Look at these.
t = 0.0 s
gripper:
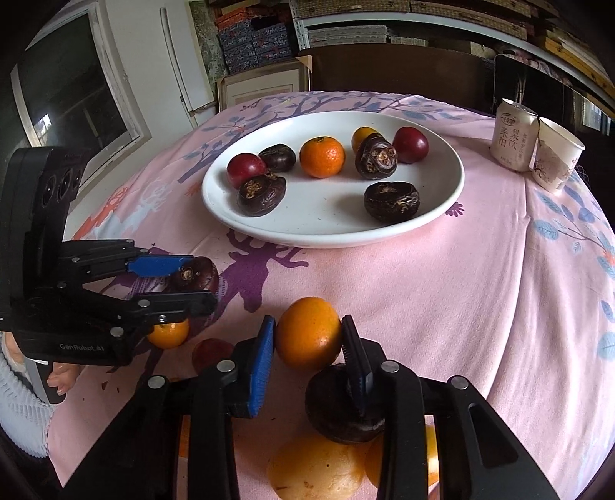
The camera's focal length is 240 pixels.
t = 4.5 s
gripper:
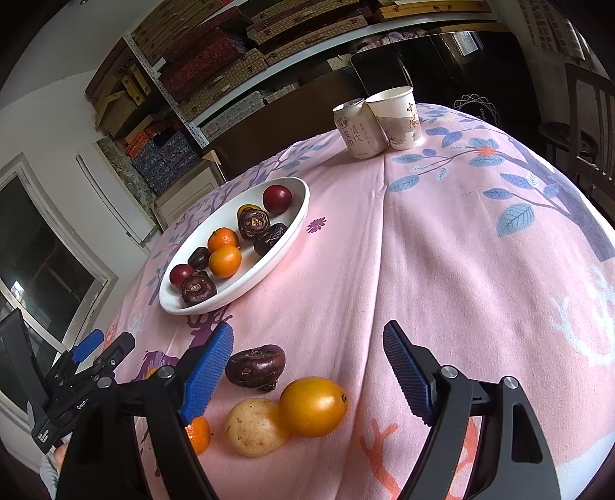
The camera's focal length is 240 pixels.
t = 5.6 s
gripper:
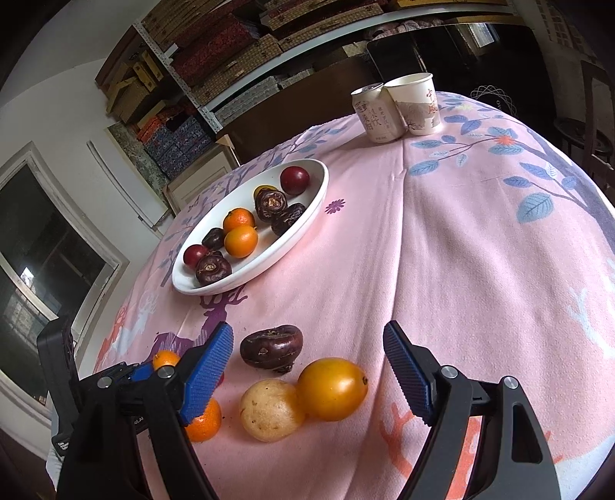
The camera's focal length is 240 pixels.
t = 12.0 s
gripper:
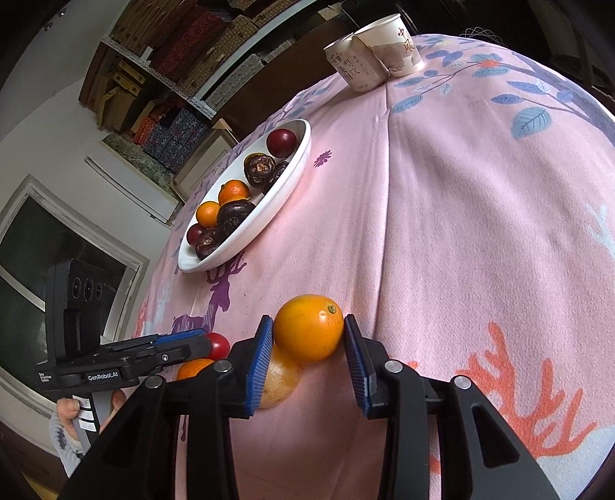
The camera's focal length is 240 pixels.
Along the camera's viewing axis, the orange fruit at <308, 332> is 106 millimetres out.
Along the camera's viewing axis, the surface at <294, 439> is 106 millimetres out.
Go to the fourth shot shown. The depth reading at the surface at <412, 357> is 92 millimetres.
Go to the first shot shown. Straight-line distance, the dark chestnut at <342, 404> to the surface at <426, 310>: 82 millimetres.
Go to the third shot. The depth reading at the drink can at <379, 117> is 287 millimetres.
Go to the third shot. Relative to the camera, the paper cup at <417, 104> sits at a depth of 238 millimetres.
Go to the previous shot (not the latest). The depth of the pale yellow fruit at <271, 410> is 113 millimetres.
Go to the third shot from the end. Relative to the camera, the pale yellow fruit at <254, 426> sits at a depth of 111 millimetres.
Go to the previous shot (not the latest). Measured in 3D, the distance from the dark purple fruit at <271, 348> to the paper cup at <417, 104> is 326 millimetres.
